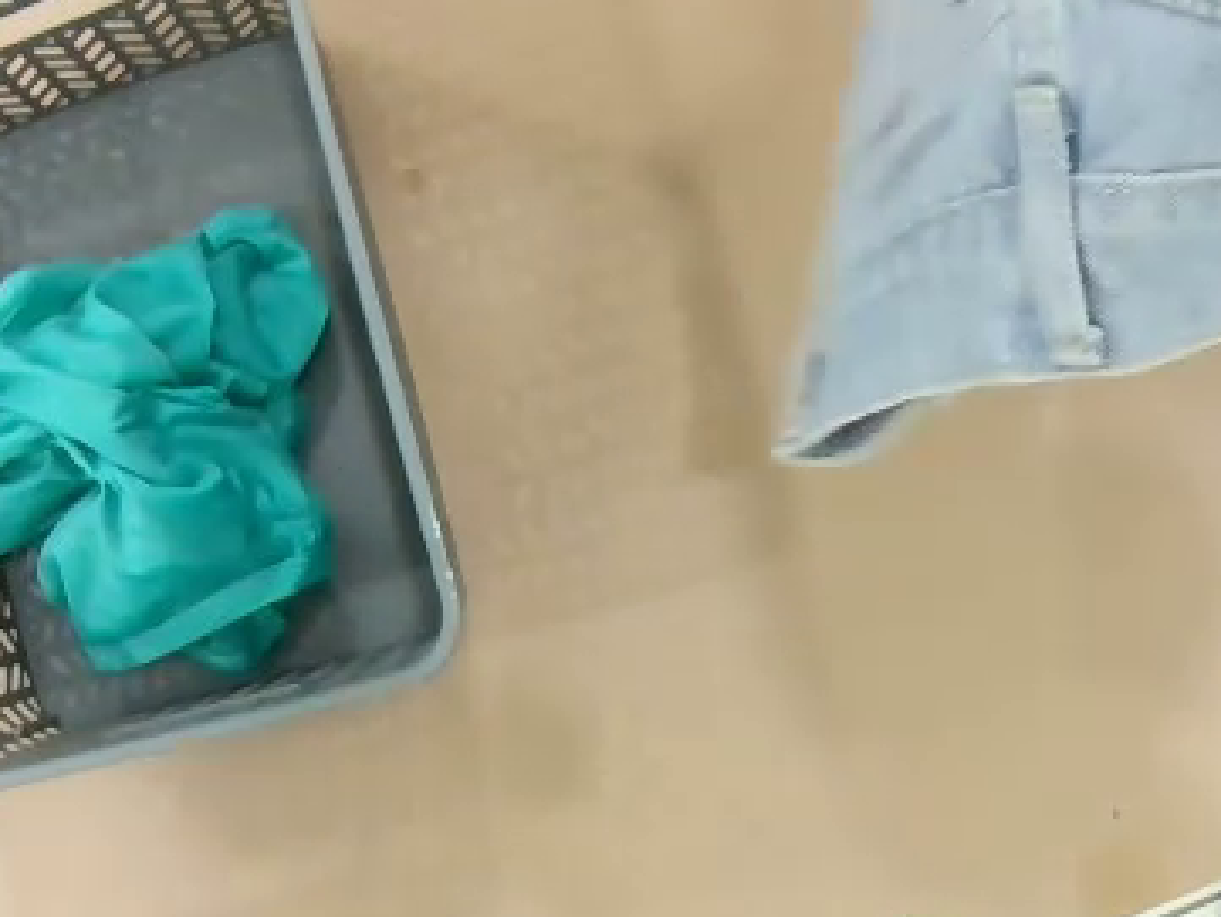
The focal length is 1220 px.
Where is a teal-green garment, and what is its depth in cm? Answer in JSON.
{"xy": [120, 414], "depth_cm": 40.0}
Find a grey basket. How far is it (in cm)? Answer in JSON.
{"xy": [120, 86], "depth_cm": 52.1}
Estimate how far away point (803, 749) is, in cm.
50.9
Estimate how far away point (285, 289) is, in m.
0.482
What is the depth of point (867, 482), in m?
0.505
